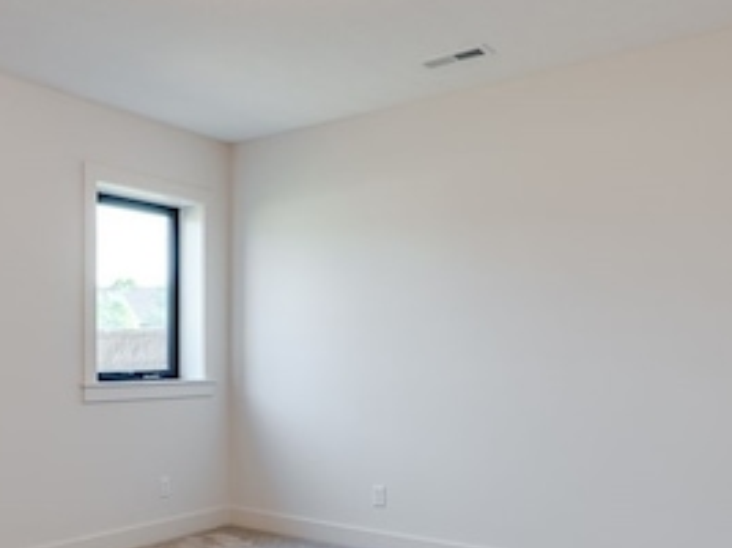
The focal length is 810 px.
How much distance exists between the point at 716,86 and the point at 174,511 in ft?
11.6

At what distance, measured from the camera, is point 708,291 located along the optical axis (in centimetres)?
372

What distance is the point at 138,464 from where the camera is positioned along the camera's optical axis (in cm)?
445

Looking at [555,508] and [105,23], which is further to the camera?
[555,508]

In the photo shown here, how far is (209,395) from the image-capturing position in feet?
16.4

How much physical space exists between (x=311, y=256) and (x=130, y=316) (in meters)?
1.13

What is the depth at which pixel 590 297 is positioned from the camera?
13.1 ft

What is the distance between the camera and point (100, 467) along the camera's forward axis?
4216mm

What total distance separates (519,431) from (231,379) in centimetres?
192

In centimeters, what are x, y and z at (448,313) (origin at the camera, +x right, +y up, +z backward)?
(41, -22, -438)

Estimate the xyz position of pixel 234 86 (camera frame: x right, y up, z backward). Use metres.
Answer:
(-0.68, 0.94, -4.16)

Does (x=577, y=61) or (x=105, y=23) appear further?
(x=577, y=61)

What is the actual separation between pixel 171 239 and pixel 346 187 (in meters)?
1.18

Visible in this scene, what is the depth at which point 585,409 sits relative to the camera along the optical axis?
3.96 metres

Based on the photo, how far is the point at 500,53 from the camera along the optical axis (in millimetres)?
3903

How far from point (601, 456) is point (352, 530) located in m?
1.46

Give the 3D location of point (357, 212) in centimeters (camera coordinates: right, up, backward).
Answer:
(-7, 34, -472)

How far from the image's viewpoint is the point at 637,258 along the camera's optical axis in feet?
12.8

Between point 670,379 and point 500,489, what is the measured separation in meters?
0.97

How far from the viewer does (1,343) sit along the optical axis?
3781 millimetres

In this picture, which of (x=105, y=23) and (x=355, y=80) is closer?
(x=105, y=23)
